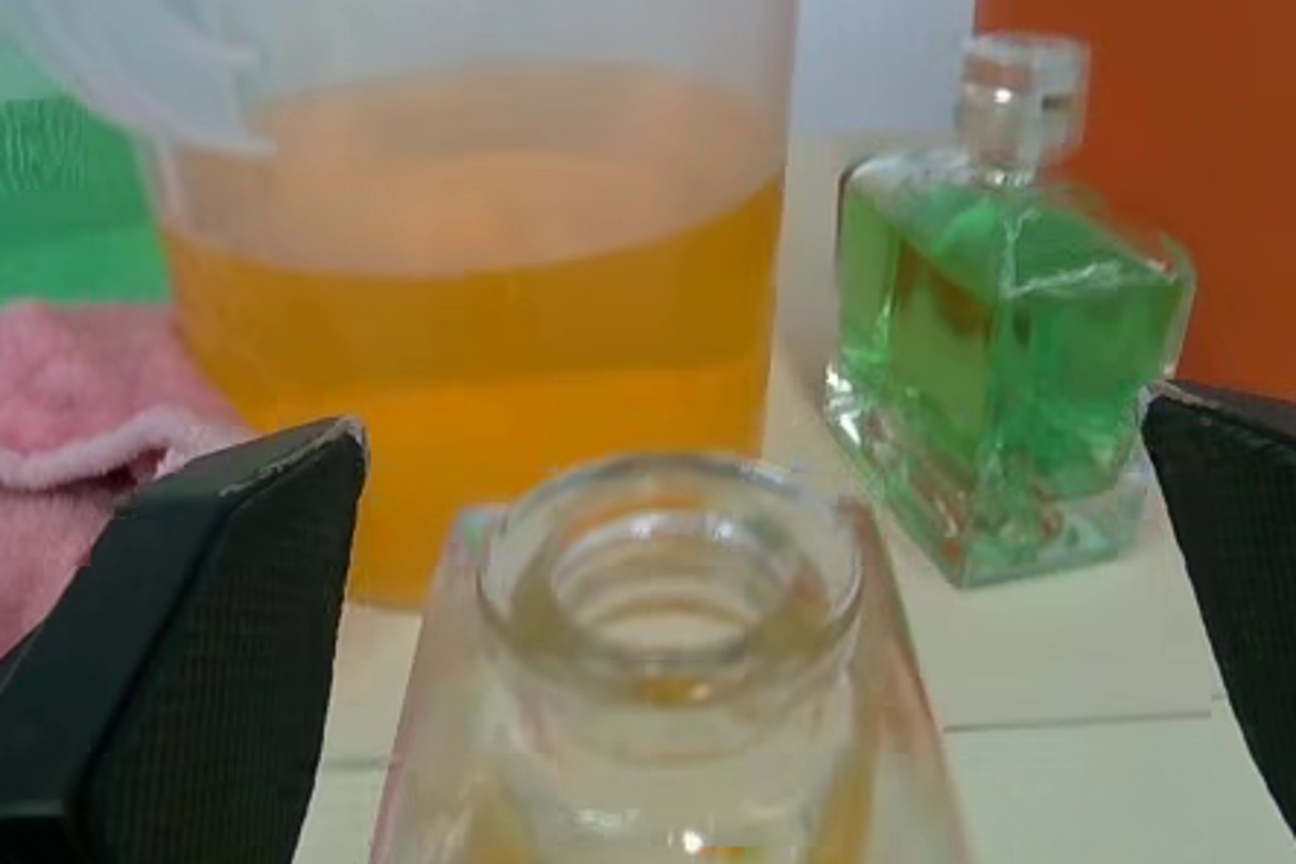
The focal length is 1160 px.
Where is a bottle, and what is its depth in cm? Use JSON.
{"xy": [1011, 319], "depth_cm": 25.8}
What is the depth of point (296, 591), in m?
0.08
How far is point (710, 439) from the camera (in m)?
0.28
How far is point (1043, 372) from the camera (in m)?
0.26
